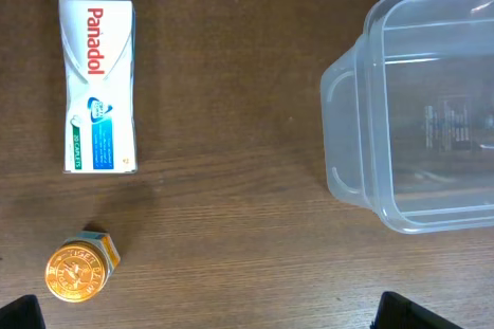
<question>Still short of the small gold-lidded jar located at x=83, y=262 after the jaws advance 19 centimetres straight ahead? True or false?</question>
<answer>false</answer>
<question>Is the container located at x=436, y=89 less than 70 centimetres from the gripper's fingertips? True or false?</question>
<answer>true</answer>
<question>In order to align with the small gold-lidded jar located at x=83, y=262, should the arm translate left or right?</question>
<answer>left</answer>
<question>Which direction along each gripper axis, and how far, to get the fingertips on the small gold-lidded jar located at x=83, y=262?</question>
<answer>8.4 centimetres left / 6.7 centimetres down / 10.8 centimetres forward</answer>
